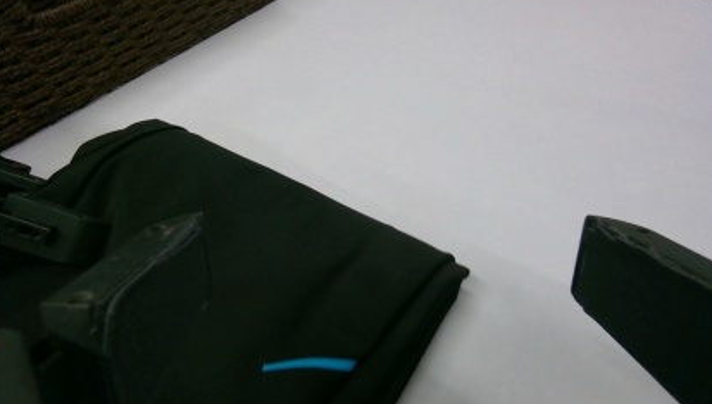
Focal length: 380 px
> What's the range from the camera to the surface at (128,101)? Round it. Say it as you would aloud.
Thirty-two centimetres.
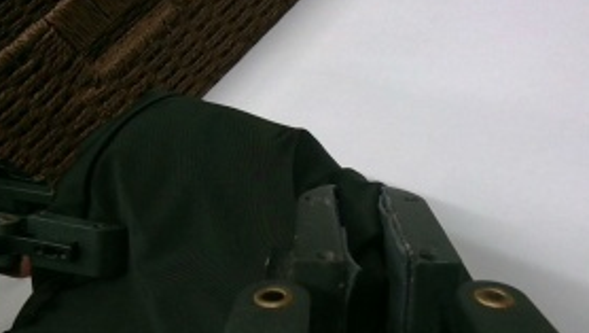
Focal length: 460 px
> What's the range from the camera to the surface at (153,219)? Round it. Say it as you would aloud.
Nineteen centimetres.
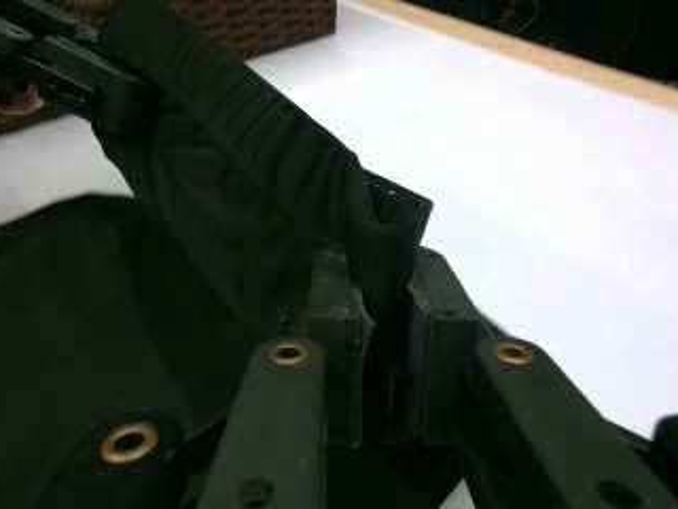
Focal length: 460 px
> What's the range from the camera to the surface at (573,45)? Round it. Say it as you would aloud.
One hundred fifty-seven centimetres.
